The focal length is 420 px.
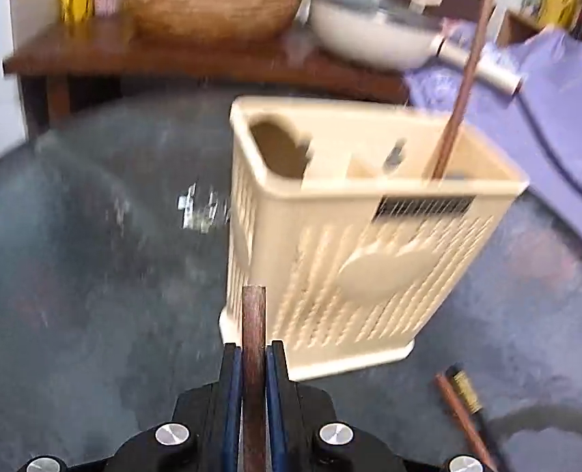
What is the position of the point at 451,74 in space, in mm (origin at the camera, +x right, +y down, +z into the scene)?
(332, -329, 771)

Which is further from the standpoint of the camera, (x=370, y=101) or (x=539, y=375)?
(x=370, y=101)

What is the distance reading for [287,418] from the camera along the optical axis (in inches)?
3.34

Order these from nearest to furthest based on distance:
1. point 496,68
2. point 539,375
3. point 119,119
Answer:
point 539,375 → point 119,119 → point 496,68

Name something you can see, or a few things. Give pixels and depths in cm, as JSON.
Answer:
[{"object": "cream utensil holder", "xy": [344, 251], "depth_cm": 18.0}]

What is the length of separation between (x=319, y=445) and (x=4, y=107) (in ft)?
3.164

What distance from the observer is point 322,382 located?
0.264 m

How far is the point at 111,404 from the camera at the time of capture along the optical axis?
22.4cm

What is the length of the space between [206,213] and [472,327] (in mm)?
254

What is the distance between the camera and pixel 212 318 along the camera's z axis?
28.7 cm

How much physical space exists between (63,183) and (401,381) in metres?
0.352

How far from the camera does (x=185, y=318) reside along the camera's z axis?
28.4 centimetres

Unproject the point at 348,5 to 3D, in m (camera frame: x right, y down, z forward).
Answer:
(0.115, -0.435, 0.703)

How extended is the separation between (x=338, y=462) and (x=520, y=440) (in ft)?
0.862

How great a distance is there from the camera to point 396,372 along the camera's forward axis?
280 mm

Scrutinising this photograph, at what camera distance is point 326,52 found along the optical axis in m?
0.820

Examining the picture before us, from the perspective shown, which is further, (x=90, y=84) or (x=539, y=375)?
(x=90, y=84)

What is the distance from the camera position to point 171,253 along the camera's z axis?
32.7cm
